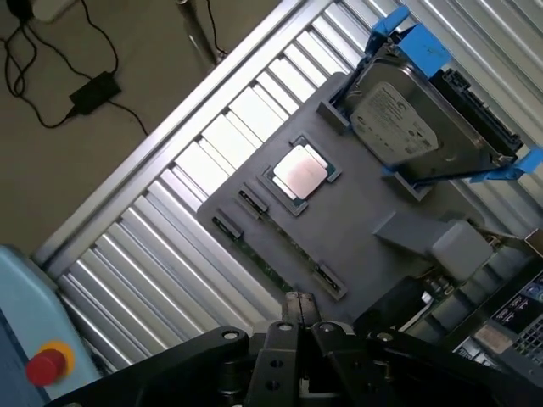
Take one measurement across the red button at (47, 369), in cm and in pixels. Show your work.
Actual size ~ 2.8 cm
Edges: (38, 352), (53, 381)
Size in pixels = sqrt((53 - 38)**2 + (381 - 352)**2) = 33 px
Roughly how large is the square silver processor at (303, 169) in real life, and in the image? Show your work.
Actual size ~ 4.8 cm
Edges: (283, 190), (318, 154)
Size in pixels = sqrt((318 - 283)**2 + (190 - 154)**2) = 50 px
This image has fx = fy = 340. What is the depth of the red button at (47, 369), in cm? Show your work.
Distance = focal length * actual size / size in pixels = 340 * 2.8 / 33 = 28.8 cm
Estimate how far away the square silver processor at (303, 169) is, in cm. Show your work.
Distance = focal length * actual size / size in pixels = 340 * 4.8 / 50 = 32.6 cm
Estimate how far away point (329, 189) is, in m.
0.335
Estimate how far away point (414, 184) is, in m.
0.311
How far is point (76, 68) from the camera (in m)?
1.154
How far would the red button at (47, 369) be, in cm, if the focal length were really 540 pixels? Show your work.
Distance = focal length * actual size / size in pixels = 540 * 2.8 / 33 = 45.8 cm
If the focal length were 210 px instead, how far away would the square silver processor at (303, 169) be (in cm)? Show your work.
Distance = focal length * actual size / size in pixels = 210 * 4.8 / 50 = 20.2 cm
